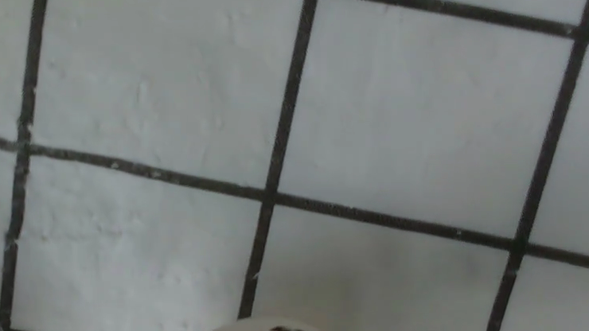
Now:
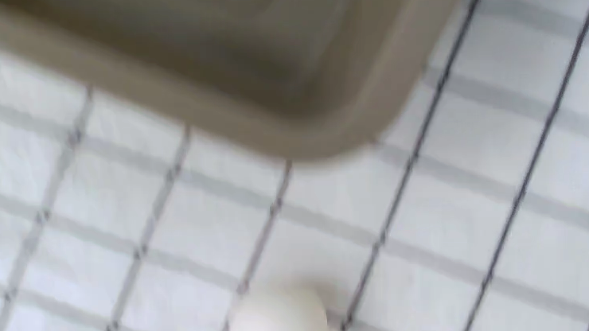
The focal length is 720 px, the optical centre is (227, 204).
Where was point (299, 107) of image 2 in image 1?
out of view
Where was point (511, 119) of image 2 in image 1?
out of view
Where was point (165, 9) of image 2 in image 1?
out of view
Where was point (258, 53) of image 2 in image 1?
out of view
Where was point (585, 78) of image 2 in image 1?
out of view
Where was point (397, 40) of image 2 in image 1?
out of view
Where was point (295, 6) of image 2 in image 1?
out of view
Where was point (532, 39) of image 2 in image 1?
out of view
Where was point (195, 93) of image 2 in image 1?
out of view
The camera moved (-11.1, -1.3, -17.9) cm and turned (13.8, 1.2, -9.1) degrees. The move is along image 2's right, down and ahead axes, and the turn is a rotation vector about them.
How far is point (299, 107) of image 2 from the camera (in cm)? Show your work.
In image 1: out of view, so can't triangulate
Depth by eye ≈ 31.4 cm
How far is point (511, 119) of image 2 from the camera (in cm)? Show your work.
In image 1: out of view, so can't triangulate
Depth by eye ≈ 31.5 cm
